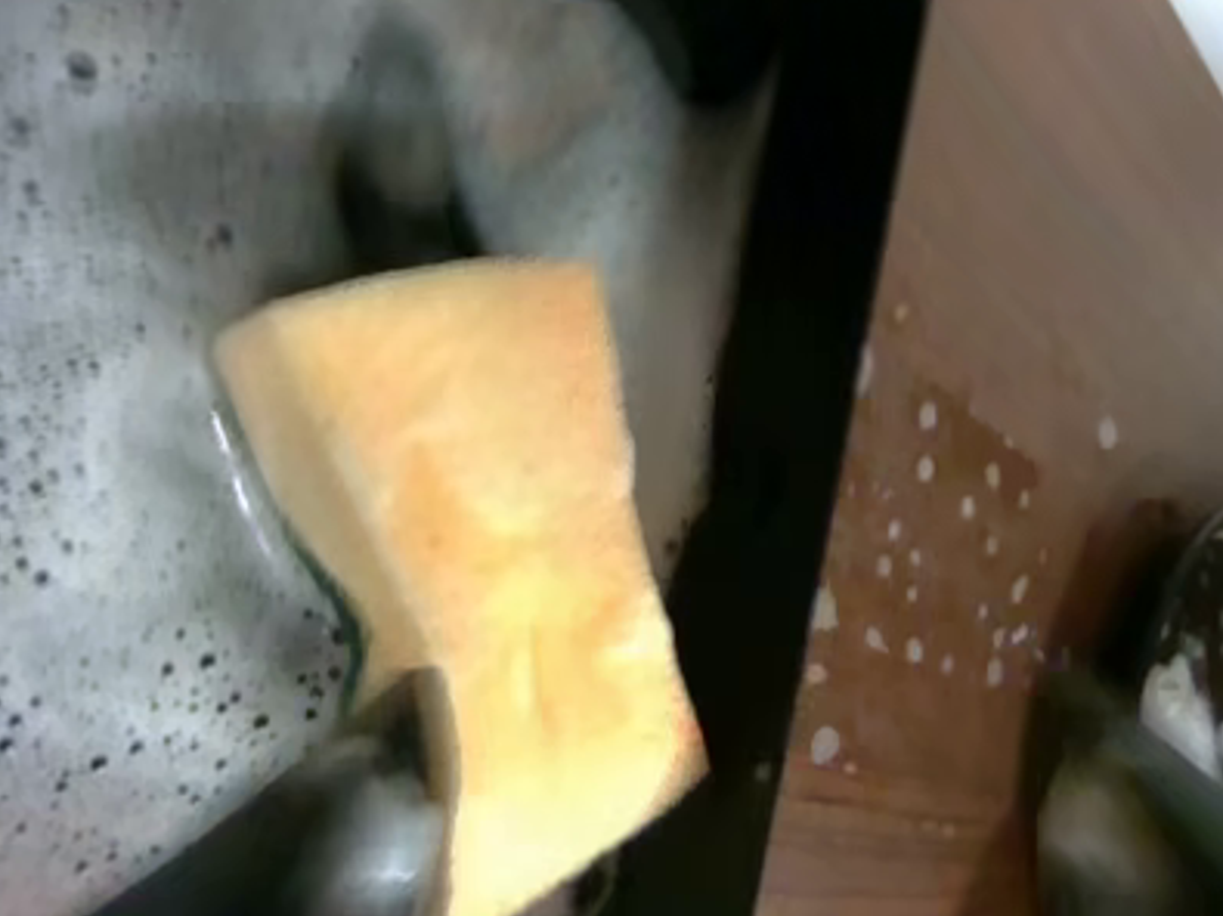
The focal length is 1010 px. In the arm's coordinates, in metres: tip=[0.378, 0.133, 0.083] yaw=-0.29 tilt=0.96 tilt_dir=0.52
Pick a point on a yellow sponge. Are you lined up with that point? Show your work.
Yellow sponge: at (475, 546)
Spot straight below the gripper: (329, 648)
Error right in the picture: about 0.006 m
Error up in the picture: about 0.015 m
Picture right, in the arm's axes = (cos(yaw), sin(yaw)) = (cos(-0.29), sin(-0.29)) = (0.958, -0.286)
Picture up, in the arm's axes = (-sin(yaw), cos(yaw)) = (0.286, 0.958)
Move = error right * picture right + error up * picture up = 0.006 * (0.958, -0.286) + 0.015 * (0.286, 0.958) = (0.010, 0.013) m
Goal = tip + move = (0.378, 0.133) + (0.010, 0.013) = (0.388, 0.146) m
Length of the move = sqrt(0.010^2 + 0.013^2) = 0.016 m
Lined up (within 0.02 m)? 0.016 < 0.02, so yes
